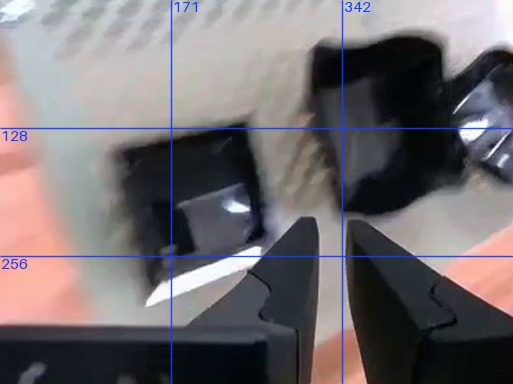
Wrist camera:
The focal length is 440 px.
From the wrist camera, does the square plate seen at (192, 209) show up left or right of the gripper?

left

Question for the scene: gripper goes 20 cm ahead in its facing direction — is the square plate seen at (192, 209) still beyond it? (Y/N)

N

